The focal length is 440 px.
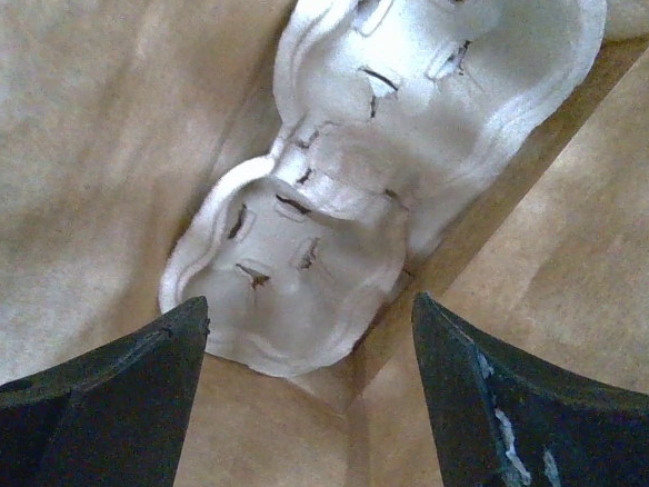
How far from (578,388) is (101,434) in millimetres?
83

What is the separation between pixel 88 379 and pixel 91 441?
11 millimetres

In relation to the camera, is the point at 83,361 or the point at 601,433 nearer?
the point at 601,433

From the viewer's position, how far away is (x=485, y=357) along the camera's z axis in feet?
0.302

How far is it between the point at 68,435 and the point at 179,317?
0.056m

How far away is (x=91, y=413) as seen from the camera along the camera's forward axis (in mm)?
72

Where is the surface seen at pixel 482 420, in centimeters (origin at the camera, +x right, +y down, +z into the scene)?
(3.3, 3.6, 8.9)

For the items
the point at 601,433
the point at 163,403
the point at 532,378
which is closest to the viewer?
the point at 601,433

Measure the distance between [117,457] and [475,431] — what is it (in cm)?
7.3

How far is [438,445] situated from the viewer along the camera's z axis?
121 millimetres

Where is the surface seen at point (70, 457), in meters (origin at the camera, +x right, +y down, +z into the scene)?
(-0.039, 0.033, 0.066)

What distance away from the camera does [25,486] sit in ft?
0.194

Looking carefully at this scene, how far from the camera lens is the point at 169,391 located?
11.0 cm

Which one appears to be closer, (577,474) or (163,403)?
(577,474)

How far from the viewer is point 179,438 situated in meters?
0.118

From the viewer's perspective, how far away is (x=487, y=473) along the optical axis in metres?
0.087

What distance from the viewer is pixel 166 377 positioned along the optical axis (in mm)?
107

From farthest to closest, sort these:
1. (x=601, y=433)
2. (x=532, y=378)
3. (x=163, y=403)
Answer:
(x=163, y=403) > (x=532, y=378) > (x=601, y=433)

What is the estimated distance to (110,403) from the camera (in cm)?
7.8

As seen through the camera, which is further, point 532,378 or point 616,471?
point 532,378

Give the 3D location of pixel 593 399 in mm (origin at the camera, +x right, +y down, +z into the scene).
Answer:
(40, 23, 65)
